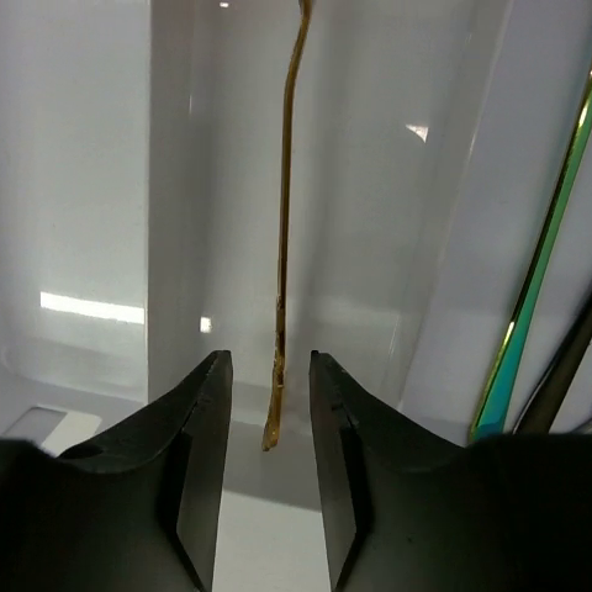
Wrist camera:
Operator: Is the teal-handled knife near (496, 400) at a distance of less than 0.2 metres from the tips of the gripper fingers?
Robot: Yep
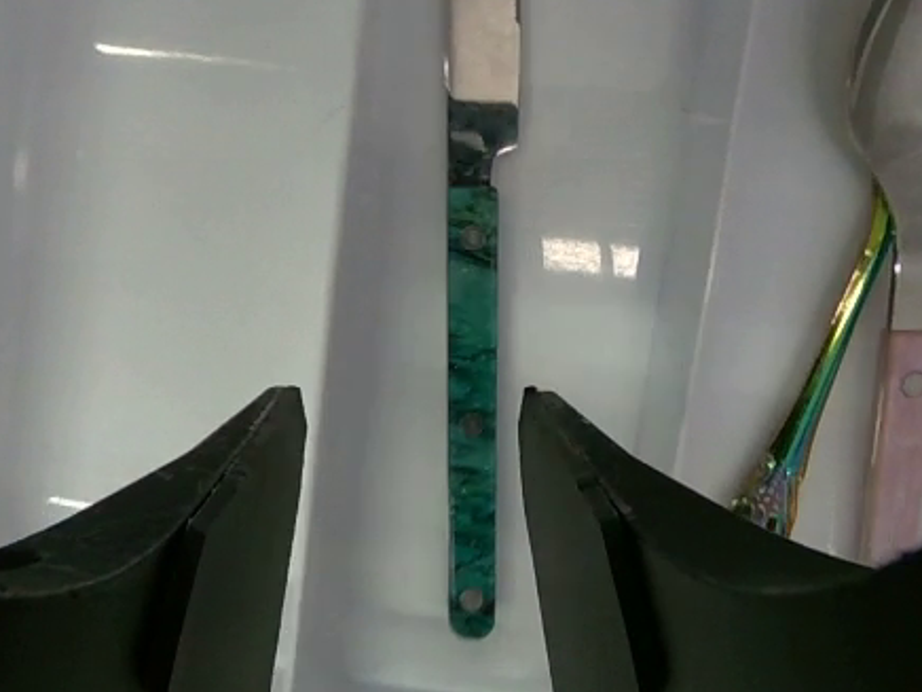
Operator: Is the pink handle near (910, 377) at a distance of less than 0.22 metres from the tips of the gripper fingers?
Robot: Yep
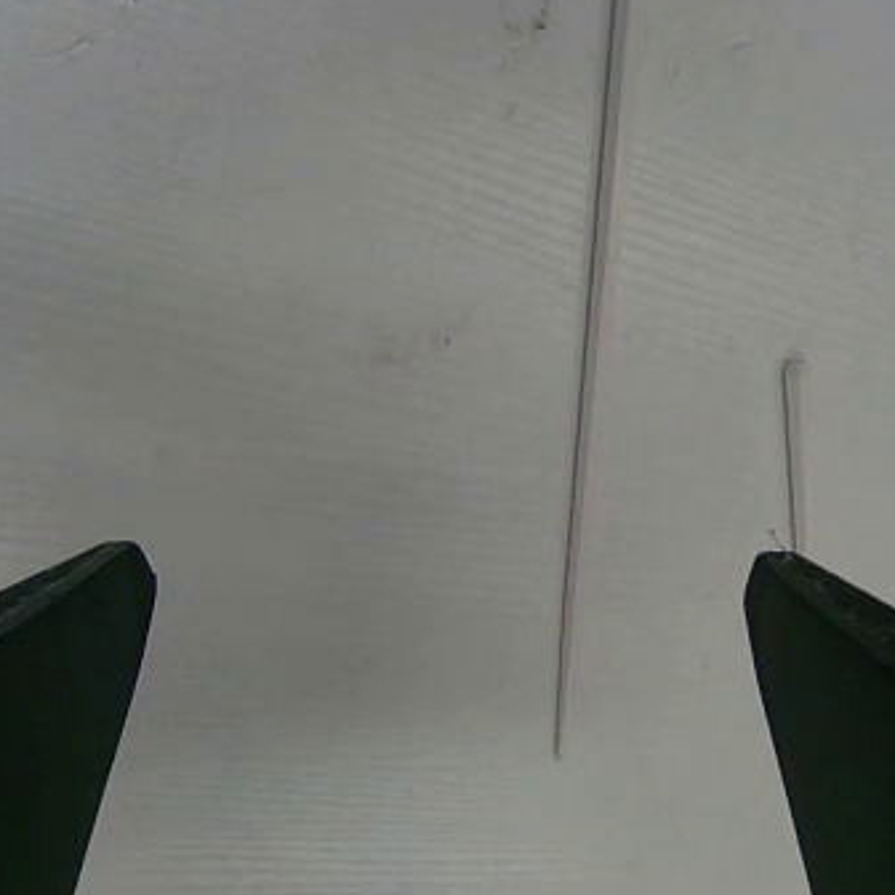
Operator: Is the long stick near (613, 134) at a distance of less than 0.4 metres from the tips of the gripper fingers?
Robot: Yep
